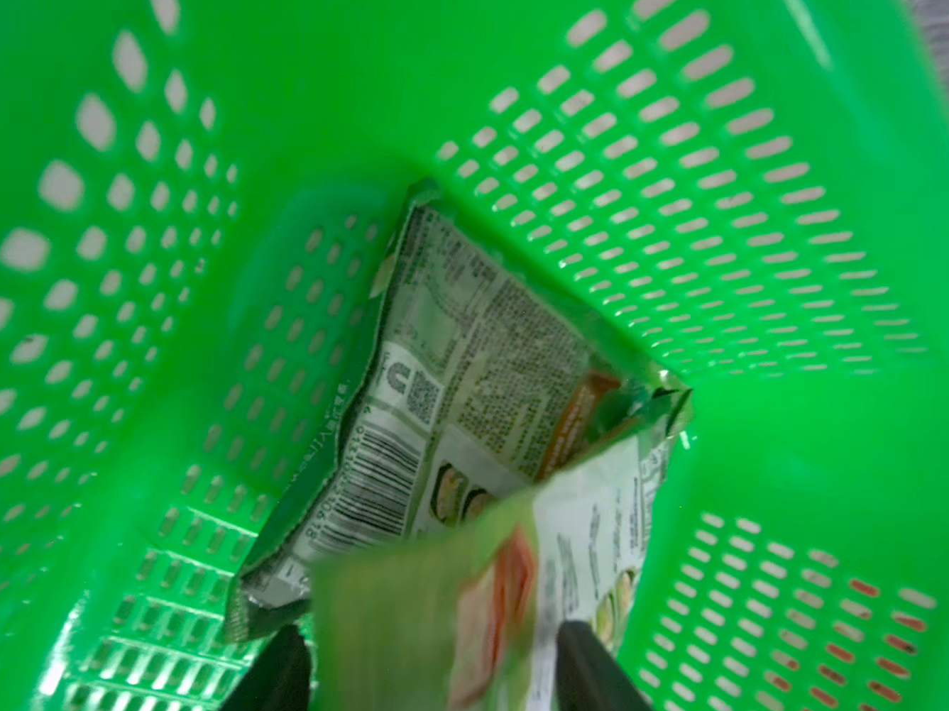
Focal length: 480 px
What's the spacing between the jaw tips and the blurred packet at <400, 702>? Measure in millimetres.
approximately 17 millimetres

